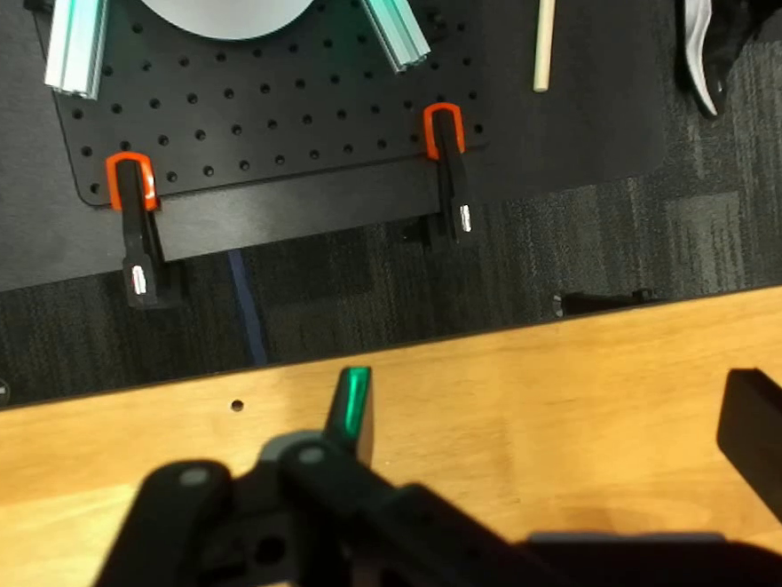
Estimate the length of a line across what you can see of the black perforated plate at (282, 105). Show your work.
True size ≈ 30.6 cm
Opposite edges: (58, 110), (480, 47)
Size in the image = √((480 - 58)² + (110 - 47)²) = 427 px
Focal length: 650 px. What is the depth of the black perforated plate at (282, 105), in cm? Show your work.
Distance from the camera = focal length × true size / size in the image = 650 × 30.6 / 427 = 46.6 cm
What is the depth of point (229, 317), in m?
1.39
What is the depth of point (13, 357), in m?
1.31
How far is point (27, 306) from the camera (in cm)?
131.1
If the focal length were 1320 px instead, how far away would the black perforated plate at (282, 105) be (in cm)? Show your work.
Distance from the camera = focal length × true size / size in the image = 1320 × 30.6 / 427 = 94.6 cm
